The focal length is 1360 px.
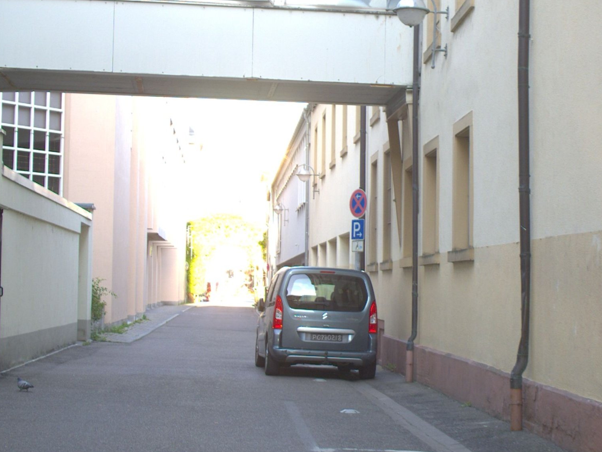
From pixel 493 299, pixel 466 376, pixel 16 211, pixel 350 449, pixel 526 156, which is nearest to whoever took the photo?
pixel 350 449

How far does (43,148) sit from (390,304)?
14.2 m

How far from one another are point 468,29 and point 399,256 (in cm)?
886

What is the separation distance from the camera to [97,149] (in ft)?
124

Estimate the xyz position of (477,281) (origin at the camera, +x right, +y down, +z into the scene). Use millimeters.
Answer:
(2124, 667, 16431)

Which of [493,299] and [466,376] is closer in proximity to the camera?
[493,299]

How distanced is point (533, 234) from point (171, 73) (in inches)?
357

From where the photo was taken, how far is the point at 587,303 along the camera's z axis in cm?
1102

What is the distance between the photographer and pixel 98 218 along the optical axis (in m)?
30.6

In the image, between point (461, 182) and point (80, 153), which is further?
point (80, 153)

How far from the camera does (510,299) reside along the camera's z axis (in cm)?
1437

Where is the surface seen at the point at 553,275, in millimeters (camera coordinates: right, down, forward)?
(2281, 446, 12327)

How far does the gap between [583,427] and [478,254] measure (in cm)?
643

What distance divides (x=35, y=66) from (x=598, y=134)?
1156cm

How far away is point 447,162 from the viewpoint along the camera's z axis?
64.7 ft

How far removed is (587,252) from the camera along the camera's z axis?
11.0 metres

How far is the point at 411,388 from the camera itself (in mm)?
20540

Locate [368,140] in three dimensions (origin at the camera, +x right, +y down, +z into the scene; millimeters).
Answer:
(1539, -1939, 31076)

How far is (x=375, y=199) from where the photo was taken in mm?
27932

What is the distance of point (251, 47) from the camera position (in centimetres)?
2054

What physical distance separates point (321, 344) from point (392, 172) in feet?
19.1

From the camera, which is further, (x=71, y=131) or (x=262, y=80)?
(x=71, y=131)

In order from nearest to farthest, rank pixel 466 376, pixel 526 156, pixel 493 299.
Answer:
pixel 526 156 < pixel 493 299 < pixel 466 376
